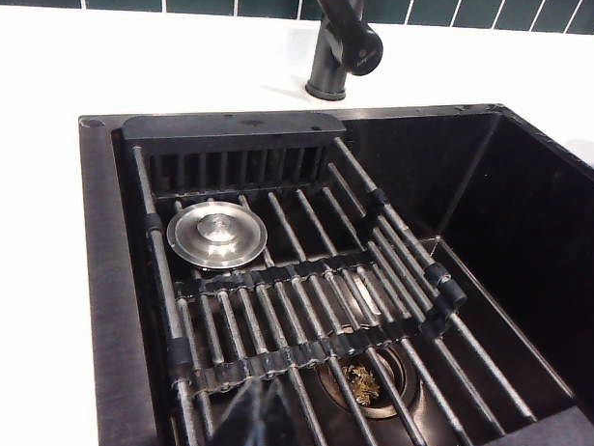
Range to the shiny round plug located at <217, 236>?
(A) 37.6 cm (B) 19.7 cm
A

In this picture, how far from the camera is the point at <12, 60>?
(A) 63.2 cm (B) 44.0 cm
B

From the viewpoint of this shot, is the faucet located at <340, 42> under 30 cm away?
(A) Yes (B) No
B

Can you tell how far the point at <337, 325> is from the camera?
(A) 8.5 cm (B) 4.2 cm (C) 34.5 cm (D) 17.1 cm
C

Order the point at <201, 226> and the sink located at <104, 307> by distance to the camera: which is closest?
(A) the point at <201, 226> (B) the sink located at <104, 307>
B

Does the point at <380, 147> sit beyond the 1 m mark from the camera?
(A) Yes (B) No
B

